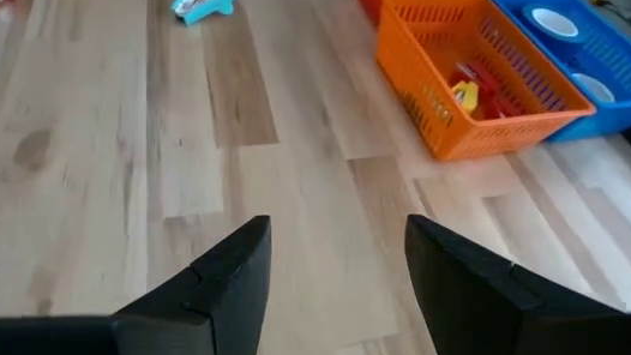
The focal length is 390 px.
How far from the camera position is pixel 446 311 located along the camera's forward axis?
8.4 cm

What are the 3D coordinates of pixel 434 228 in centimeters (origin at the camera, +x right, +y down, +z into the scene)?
(2.9, 1.2, 9.5)

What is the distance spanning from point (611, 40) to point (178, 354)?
0.450m

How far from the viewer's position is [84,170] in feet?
0.758

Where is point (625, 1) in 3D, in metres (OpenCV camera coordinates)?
(2.206, -1.251, 2.733)

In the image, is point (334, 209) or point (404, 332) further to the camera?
point (334, 209)

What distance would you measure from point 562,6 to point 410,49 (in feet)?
0.692

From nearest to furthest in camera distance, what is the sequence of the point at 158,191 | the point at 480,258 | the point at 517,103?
1. the point at 480,258
2. the point at 158,191
3. the point at 517,103

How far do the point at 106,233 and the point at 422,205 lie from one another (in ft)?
0.646

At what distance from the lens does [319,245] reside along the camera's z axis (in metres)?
0.234

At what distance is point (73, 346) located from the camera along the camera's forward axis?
3.6 cm

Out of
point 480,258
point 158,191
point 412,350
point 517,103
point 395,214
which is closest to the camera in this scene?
point 480,258

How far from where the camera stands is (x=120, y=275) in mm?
201

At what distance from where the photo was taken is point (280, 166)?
0.262 metres

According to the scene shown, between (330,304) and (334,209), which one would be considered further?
(334,209)

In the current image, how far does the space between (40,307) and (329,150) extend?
190mm

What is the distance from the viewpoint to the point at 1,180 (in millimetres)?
217

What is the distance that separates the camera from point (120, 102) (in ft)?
0.876

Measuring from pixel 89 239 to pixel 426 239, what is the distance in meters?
0.189

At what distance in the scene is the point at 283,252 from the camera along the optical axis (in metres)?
0.227

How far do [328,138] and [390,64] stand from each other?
0.097 meters

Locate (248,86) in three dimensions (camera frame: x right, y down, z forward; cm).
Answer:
(-5.2, -7.1, 30.2)

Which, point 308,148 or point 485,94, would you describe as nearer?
point 308,148
